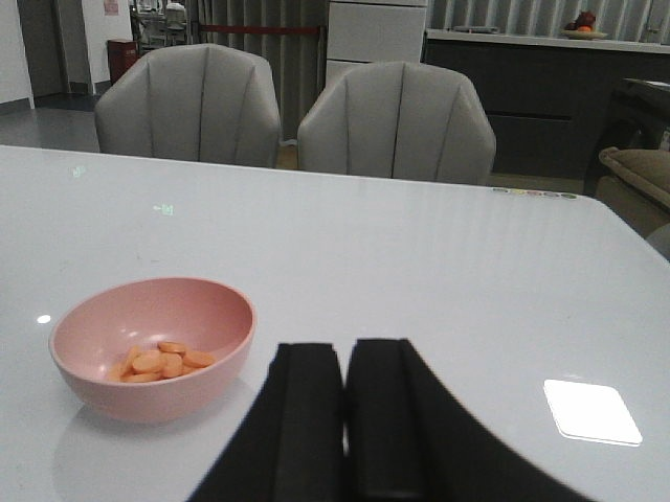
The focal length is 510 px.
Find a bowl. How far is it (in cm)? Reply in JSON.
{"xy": [205, 314], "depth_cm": 42.0}
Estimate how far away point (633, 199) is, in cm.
139.7
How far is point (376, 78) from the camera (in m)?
1.313
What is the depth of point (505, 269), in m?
0.602
